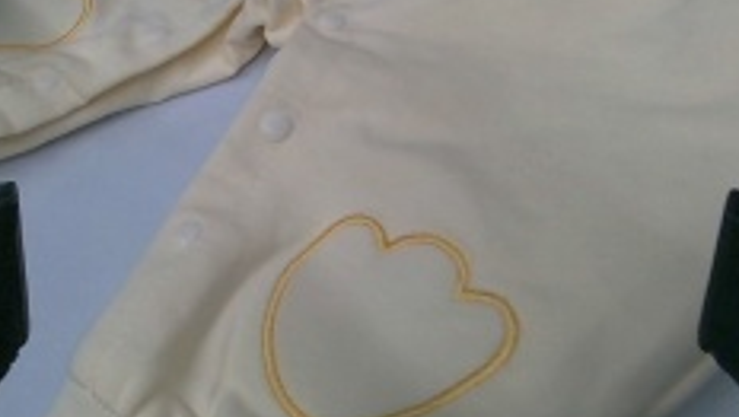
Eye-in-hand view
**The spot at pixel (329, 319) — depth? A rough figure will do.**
18 cm

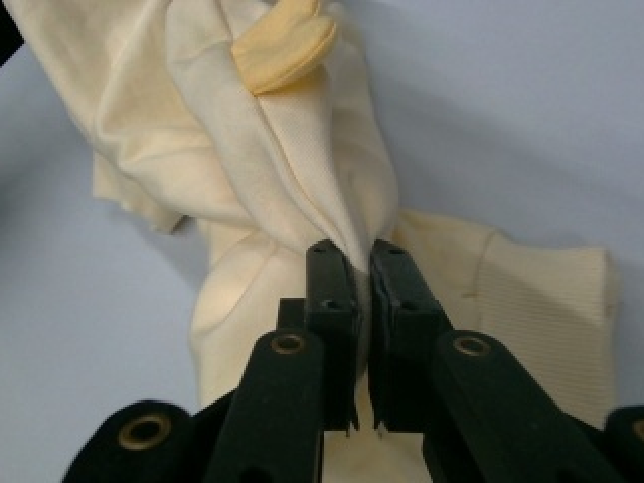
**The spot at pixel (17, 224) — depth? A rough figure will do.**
31 cm

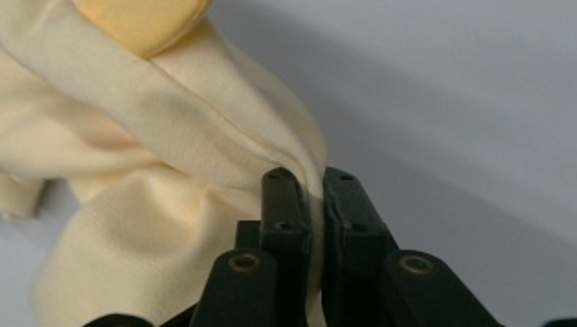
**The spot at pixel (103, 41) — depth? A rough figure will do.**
12 cm

